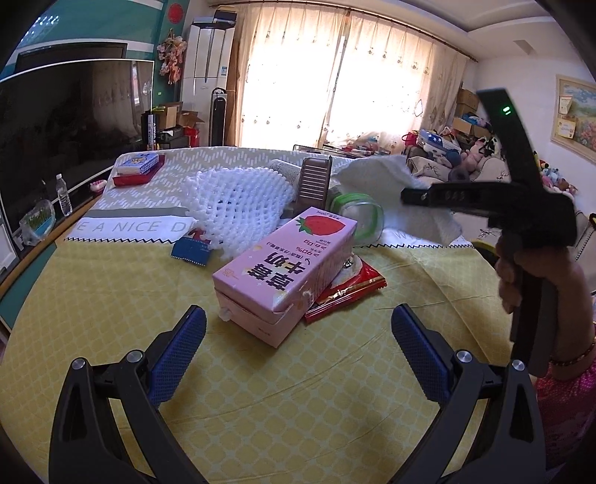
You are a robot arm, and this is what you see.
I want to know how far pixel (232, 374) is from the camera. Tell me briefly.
Along the camera's viewing axis, pixel (232, 374) is 118 mm out.
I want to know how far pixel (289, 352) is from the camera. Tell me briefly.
Along the camera's viewing axis, pixel (289, 352) is 137 mm out.
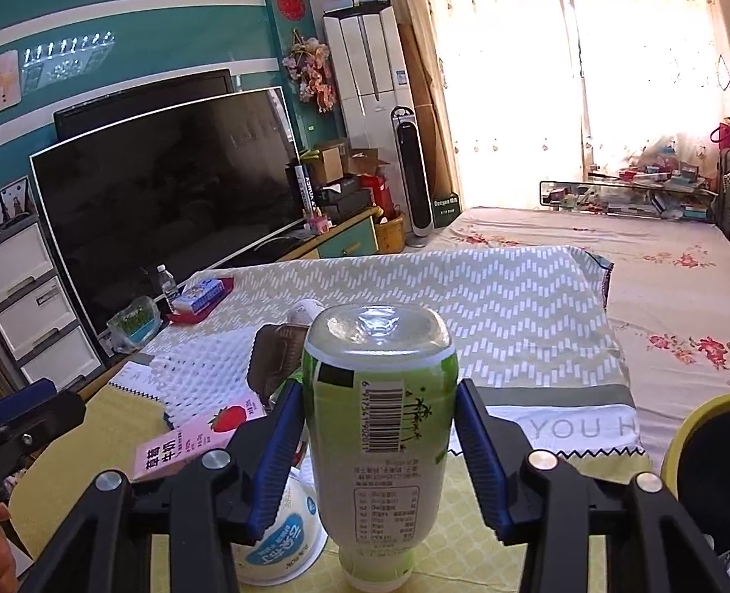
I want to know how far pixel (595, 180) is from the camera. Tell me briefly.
Along the camera's viewing axis, pixel (595, 180) is 2117 mm out.
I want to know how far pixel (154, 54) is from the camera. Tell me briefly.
Along the camera's viewing axis, pixel (154, 54) is 1472 mm out.
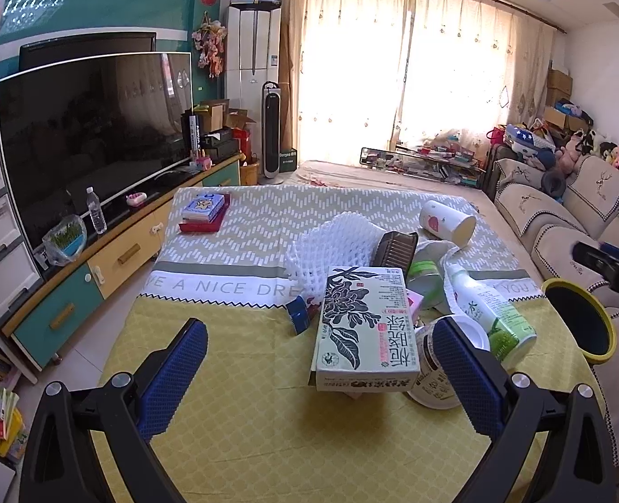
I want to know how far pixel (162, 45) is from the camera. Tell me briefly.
Along the camera's viewing axis, pixel (162, 45) is 1472 mm out.
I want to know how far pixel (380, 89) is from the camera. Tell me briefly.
Along the camera's viewing axis, pixel (380, 89) is 2420 mm out.
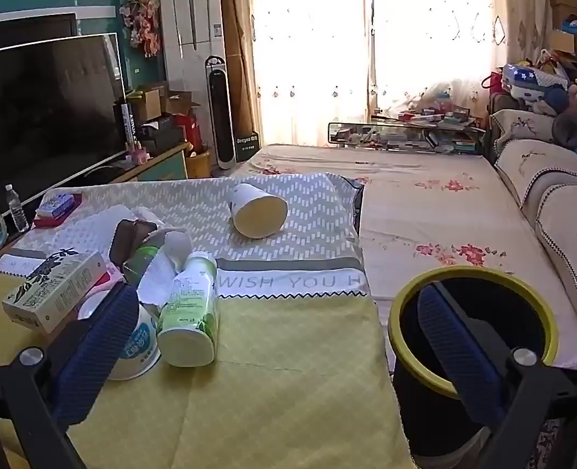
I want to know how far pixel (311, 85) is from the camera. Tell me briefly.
Along the camera's viewing axis, pixel (311, 85) is 2787 mm out.
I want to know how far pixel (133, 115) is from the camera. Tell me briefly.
Along the camera's viewing axis, pixel (133, 115) is 2062 mm out.
